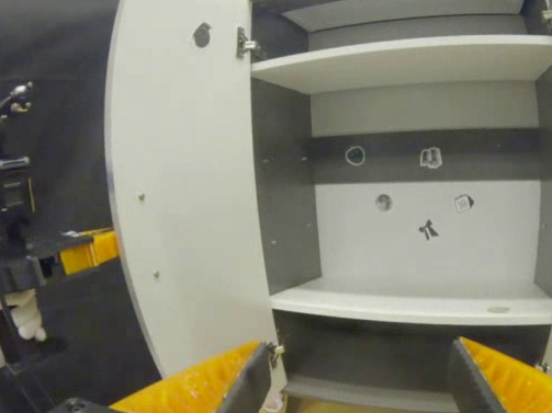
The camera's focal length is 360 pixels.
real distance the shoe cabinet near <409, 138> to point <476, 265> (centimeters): 36.8
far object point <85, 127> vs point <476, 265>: point <85, 127>
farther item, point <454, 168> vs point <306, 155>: point <306, 155>
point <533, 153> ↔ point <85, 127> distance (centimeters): 132.1
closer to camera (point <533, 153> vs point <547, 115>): point <547, 115>
